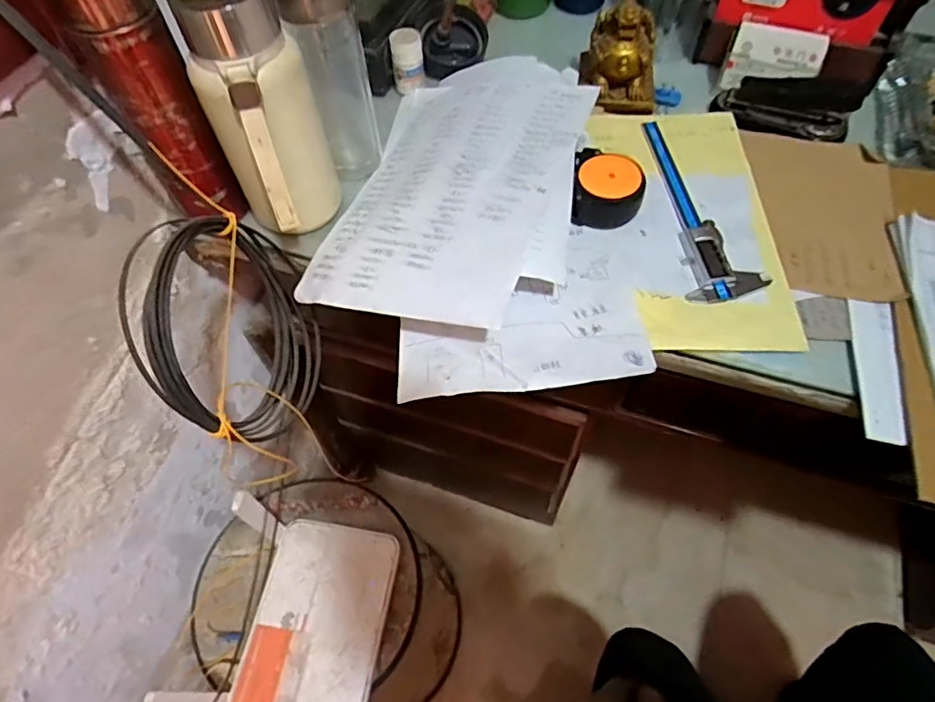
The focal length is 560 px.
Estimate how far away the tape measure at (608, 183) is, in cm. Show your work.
Opposite edges: (597, 149), (597, 229)
Actual size ≈ 7.4 cm
Size in pixels = 229 − 149 = 80 px
Distance = focal length × actual size / size in pixels = 560 × 7.4 / 80 = 51.8 cm
